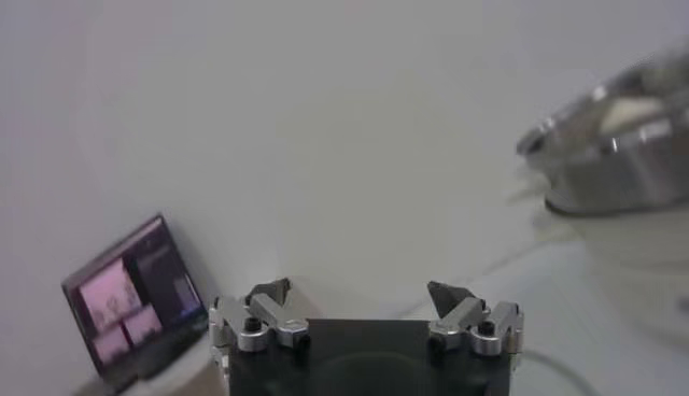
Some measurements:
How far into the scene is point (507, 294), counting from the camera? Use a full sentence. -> The estimated depth of point (507, 294) from the camera is 58.6cm.
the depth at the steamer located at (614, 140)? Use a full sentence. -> From the viewpoint of this photo, the steamer located at (614, 140) is 27.1cm away.
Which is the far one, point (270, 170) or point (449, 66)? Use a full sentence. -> Of the two, point (270, 170) and point (449, 66), the farther is point (270, 170).
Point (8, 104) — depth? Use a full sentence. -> The range from the camera to point (8, 104) is 84.0cm.
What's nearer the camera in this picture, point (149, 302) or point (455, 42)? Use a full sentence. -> Looking at point (149, 302) and point (455, 42), what sits nearer the lens is point (455, 42).
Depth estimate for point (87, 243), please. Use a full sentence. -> Point (87, 243) appears at a camera distance of 85.4cm.
